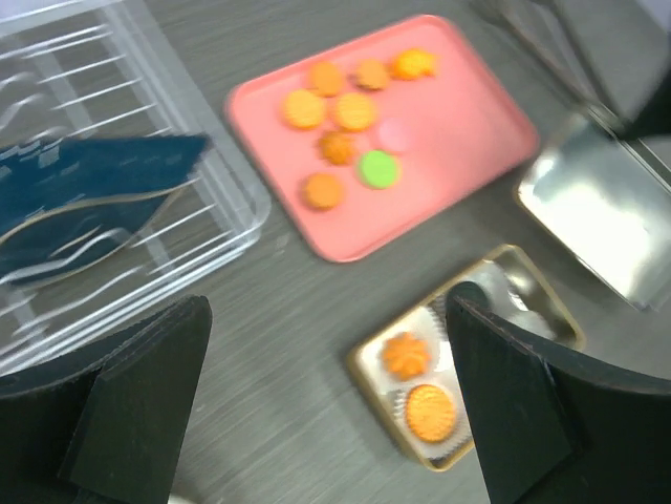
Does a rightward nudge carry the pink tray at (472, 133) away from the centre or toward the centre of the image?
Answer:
Away from the centre
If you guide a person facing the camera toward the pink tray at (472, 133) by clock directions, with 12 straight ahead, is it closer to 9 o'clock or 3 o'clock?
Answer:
9 o'clock
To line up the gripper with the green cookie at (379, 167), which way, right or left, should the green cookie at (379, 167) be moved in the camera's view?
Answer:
Left
